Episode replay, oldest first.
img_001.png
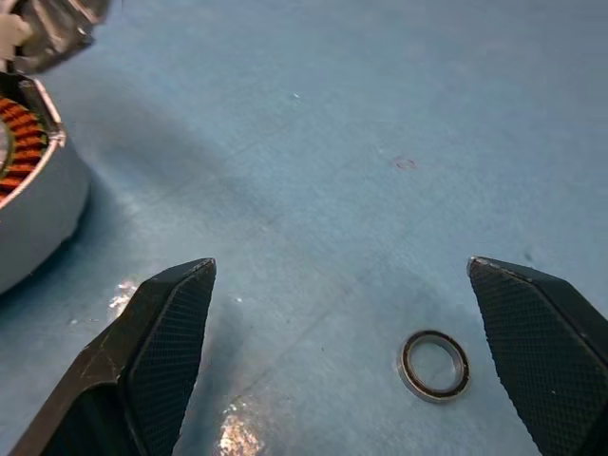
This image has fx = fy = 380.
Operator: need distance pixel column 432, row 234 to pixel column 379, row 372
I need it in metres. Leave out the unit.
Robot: 0.063
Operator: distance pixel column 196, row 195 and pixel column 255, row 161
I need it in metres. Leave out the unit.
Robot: 0.031
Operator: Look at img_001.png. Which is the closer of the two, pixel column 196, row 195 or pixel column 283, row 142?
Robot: pixel column 196, row 195
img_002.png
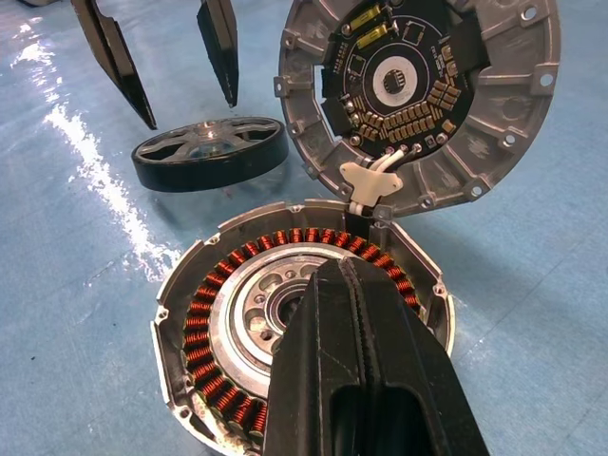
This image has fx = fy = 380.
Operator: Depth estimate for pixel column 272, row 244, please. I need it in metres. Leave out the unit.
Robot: 0.151
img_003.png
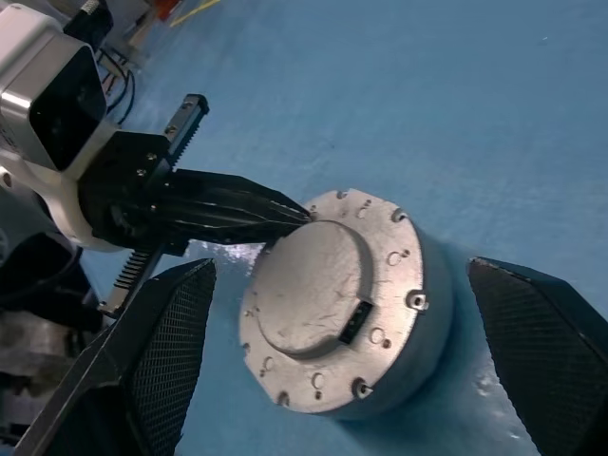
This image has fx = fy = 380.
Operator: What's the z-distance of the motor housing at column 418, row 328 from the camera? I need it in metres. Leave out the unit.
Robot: 0.126
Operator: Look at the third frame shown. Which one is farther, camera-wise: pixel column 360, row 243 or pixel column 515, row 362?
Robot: pixel column 360, row 243
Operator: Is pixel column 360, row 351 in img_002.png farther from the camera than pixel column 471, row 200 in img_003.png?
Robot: nope
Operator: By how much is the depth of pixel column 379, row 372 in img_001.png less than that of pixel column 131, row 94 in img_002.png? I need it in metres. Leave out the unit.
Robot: 0.070
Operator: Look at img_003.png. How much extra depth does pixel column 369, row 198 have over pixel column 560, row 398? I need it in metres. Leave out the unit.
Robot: 0.096
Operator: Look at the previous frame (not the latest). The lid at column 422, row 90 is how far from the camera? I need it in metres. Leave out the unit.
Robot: 0.126
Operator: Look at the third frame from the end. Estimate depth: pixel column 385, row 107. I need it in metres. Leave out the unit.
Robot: 0.203
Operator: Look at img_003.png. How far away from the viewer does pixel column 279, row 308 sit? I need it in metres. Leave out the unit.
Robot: 0.150
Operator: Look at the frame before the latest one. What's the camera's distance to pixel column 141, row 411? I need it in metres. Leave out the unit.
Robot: 0.137
